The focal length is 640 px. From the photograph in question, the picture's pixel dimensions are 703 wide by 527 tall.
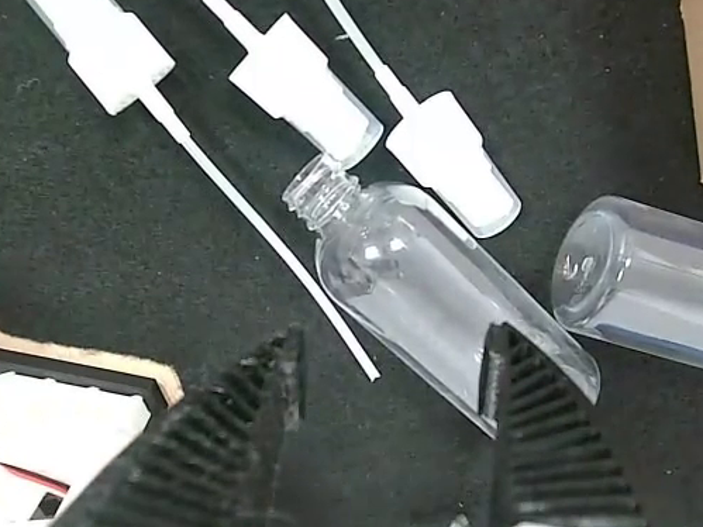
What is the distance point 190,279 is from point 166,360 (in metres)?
0.03

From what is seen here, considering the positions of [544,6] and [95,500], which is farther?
[544,6]

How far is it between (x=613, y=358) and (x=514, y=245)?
59mm

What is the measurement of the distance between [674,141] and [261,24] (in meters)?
0.13

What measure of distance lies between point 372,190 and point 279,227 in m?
0.03

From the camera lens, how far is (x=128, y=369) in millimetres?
229

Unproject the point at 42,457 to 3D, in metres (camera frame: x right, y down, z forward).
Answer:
(-0.106, 0.067, 0.222)

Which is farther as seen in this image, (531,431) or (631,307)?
(631,307)

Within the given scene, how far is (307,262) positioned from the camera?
8.36 inches

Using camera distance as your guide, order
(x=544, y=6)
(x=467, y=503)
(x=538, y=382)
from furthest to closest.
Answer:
1. (x=467, y=503)
2. (x=544, y=6)
3. (x=538, y=382)

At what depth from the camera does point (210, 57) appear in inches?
7.32

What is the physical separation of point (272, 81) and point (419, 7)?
0.05m

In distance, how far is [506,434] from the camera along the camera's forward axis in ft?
0.32

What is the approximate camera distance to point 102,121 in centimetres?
19.4

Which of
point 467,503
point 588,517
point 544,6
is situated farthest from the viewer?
point 467,503

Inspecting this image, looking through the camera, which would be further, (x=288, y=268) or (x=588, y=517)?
(x=288, y=268)

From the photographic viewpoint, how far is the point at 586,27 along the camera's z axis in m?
0.18

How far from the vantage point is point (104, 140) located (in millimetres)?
196

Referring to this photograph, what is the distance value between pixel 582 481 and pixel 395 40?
134mm

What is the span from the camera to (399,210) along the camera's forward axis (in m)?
0.19

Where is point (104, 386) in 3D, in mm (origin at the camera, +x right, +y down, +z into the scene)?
(-89, 44, 232)

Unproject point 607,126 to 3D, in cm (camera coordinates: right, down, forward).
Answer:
(7.7, -4.2, 19.5)

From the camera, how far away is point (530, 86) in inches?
7.47
